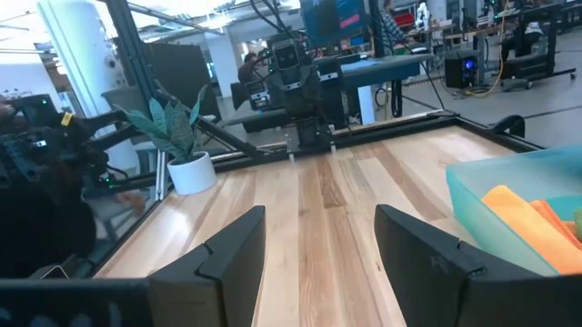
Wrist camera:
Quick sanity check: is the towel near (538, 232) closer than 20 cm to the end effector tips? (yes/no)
no

